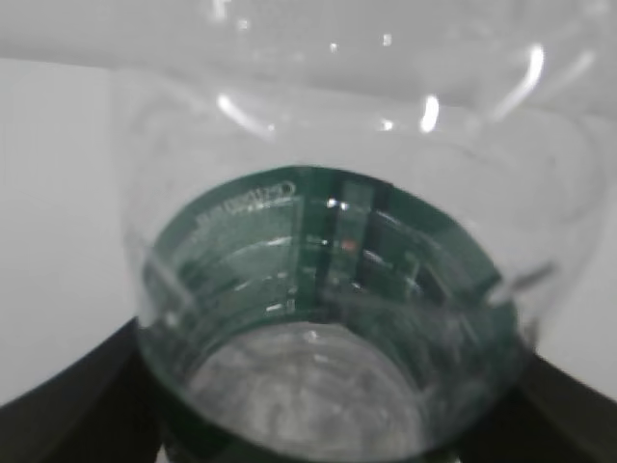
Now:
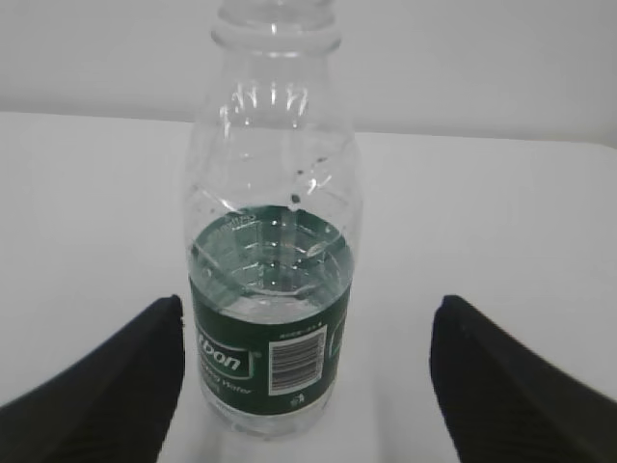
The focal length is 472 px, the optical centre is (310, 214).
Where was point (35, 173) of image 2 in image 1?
out of view
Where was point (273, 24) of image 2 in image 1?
out of view
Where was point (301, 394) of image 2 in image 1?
out of view
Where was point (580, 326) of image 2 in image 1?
out of view
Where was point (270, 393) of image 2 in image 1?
out of view
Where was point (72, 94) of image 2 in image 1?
[33, 30]
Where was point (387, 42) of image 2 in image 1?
out of view
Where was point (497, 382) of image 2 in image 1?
on the gripper
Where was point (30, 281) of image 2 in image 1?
out of view
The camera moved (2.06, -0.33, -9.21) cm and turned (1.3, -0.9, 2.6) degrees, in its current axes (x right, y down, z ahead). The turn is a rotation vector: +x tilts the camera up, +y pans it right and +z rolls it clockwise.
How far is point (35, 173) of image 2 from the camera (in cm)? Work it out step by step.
In image 1: out of view, so can't triangulate
Estimated depth ~ 34.4 cm
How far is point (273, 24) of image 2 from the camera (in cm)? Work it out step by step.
In image 1: out of view, so can't triangulate
Estimated depth ~ 39.8 cm
